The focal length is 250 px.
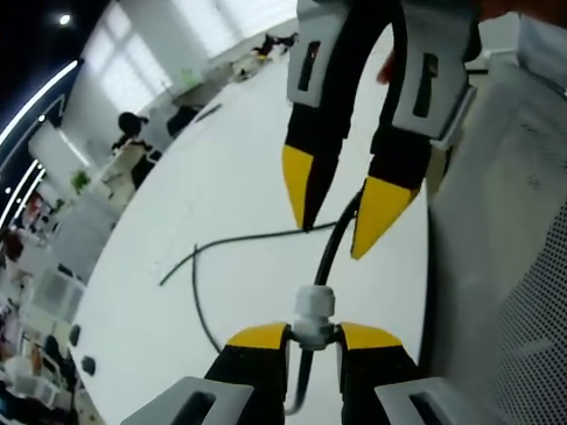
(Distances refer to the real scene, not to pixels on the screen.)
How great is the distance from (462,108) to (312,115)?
0.064m

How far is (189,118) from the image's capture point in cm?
142.8

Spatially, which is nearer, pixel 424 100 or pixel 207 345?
pixel 424 100

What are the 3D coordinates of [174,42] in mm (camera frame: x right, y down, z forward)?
(-1259, -1840, 2045)

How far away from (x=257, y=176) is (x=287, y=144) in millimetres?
462

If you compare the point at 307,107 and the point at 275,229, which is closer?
the point at 307,107

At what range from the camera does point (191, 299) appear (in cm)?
43.4

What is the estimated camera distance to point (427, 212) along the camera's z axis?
31.3 centimetres

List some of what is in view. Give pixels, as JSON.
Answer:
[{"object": "cable gland", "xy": [312, 310]}]

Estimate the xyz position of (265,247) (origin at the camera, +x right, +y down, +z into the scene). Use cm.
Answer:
(-3.2, 6.0, 42.3)

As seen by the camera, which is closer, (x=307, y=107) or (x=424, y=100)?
(x=424, y=100)

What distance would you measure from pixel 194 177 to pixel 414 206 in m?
0.650

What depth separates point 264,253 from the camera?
41.5 cm

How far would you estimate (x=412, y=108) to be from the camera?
74 millimetres

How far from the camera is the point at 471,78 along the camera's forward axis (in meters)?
1.497

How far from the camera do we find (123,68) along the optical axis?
2.381 metres

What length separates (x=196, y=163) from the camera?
32.28 inches

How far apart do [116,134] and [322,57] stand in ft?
15.293
